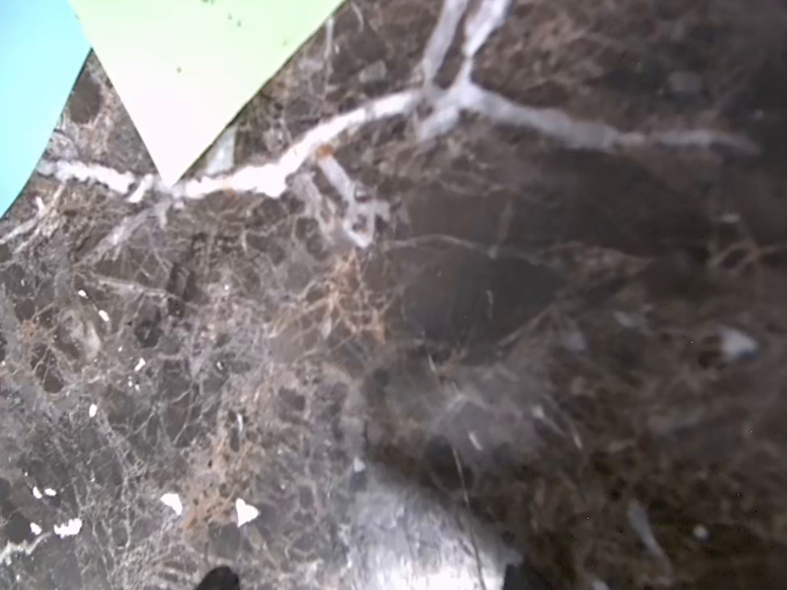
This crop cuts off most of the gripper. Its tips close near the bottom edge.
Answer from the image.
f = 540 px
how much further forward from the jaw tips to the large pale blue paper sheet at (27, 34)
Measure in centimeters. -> About 11.9 cm.
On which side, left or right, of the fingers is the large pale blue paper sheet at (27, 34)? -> Hmm, left.
